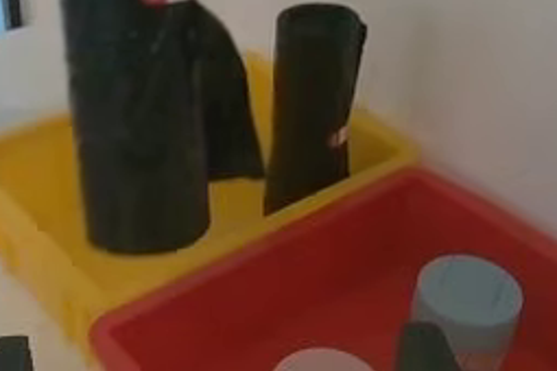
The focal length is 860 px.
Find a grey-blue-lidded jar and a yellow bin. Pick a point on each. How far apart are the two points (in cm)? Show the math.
Grey-blue-lidded jar: pixel (466, 293), depth ≈ 40.8 cm
Yellow bin: pixel (25, 173), depth ≈ 56.0 cm
Gap in the image plane ≈ 24.5 cm
Depth gap = 56.0 - 40.8 = 15.2 cm
Distance = √(gap in the image plane² + depth gap²) = √(24.5² + 15.2²) = 28.8 cm
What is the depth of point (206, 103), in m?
0.31
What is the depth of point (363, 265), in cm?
51.9
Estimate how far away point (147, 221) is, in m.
0.30
